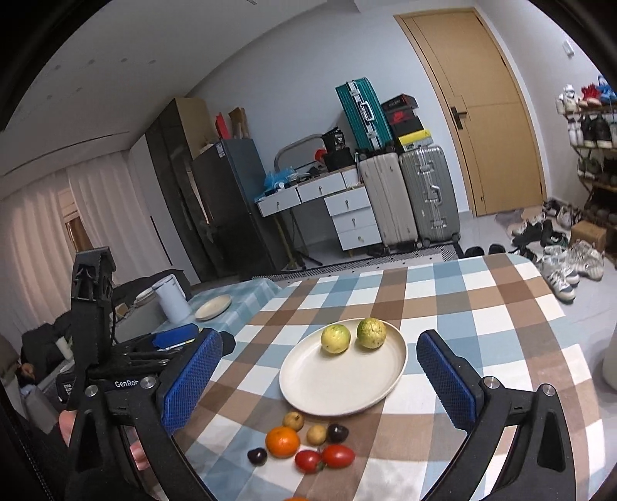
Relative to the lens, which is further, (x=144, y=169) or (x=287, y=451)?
(x=144, y=169)

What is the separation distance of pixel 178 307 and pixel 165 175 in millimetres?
2743

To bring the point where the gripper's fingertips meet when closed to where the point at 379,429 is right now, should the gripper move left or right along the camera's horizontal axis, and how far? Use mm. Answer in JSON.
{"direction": "right", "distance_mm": 73}

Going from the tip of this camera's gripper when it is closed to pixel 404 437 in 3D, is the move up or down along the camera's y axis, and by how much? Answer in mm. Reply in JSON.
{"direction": "down", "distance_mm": 162}

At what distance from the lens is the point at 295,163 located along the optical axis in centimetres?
264.4

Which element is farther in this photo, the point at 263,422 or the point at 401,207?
the point at 401,207

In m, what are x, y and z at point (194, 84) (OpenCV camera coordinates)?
(-1.817, -2.637, 2.305)

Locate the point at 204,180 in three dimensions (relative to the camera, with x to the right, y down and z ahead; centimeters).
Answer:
(-139.9, -103.4, 250.4)

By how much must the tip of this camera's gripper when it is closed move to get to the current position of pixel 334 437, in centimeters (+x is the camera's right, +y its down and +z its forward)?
(1.7, 16.8, 9.7)

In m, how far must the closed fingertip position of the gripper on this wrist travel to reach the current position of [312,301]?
0.491

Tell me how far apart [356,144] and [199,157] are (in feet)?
6.092

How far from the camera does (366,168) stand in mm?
1748

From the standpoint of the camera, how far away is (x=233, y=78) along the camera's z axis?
7.520ft

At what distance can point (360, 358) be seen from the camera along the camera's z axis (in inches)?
14.16

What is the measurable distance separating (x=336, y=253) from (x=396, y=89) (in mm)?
1962

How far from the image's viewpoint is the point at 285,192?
219.0cm

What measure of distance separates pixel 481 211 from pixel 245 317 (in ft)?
8.628

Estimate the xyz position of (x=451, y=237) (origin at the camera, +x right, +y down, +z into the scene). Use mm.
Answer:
(1093, -229, 1720)

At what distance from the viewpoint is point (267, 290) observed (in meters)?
1.217

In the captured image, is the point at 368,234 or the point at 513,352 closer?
the point at 513,352

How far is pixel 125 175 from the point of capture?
2.600m

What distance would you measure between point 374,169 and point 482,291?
1.572 m

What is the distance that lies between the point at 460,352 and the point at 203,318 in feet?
3.336

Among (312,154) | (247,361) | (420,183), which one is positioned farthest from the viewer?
(312,154)

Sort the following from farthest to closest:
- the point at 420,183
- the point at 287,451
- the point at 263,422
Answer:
1. the point at 420,183
2. the point at 263,422
3. the point at 287,451

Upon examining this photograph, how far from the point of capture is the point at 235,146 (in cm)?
234.1

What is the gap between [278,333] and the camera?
523 mm
